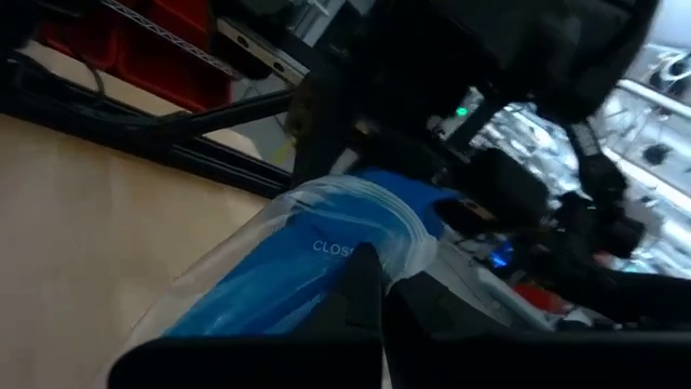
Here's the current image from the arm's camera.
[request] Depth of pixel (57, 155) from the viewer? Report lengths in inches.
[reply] 12.1 inches.
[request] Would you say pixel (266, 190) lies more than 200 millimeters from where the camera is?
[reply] Yes.
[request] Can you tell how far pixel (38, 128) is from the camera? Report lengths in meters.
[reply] 0.313 meters.
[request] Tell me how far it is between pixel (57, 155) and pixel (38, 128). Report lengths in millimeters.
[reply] 35 millimeters.
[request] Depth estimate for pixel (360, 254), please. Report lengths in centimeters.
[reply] 9.4 centimeters.
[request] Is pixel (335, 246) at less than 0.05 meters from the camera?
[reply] No.
